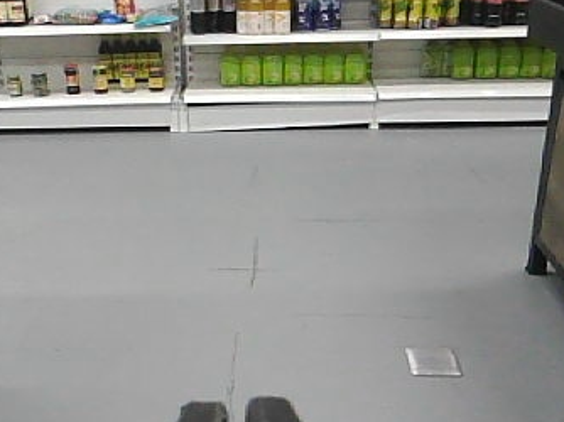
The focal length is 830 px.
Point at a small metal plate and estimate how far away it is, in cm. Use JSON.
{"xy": [424, 360], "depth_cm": 197.0}
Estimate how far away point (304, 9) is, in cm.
381.6
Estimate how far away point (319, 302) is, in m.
2.262
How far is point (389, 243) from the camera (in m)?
2.625
